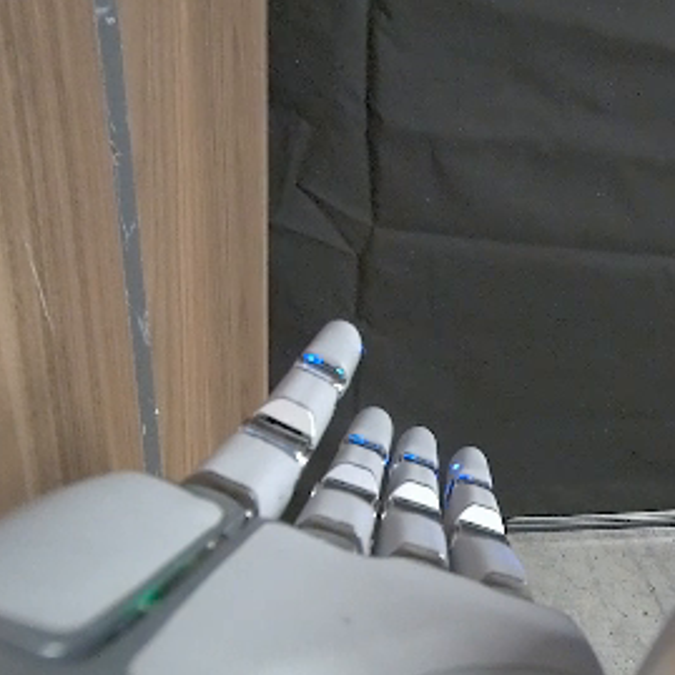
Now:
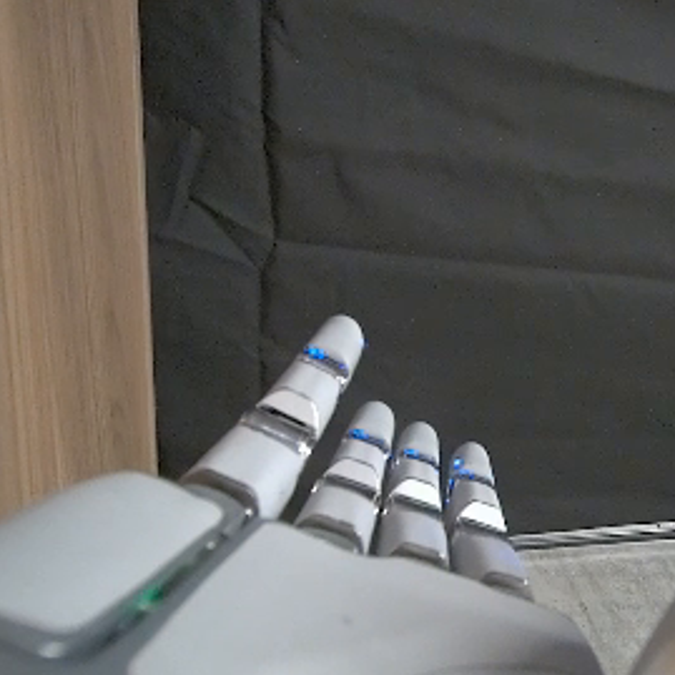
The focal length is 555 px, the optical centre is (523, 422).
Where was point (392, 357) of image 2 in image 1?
[475, 342]
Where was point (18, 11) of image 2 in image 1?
[194, 27]
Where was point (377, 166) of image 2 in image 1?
[470, 154]
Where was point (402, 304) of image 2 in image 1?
[488, 289]
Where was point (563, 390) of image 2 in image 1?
[638, 374]
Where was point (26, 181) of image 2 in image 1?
[194, 185]
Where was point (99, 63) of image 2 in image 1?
[241, 67]
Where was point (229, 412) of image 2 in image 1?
hidden
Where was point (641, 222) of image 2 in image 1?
out of view
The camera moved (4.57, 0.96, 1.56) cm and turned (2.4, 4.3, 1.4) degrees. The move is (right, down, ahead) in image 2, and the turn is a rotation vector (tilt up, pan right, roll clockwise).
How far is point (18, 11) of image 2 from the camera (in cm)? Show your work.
Same point in image 1: (194, 27)
Lens distortion: small, but non-square pixels can throw off triangulation
Estimated depth ≈ 26.7 cm
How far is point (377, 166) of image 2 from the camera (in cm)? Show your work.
Same point in image 1: (470, 154)
Lens distortion: small, but non-square pixels can throw off triangulation
Estimated depth ≈ 57.7 cm
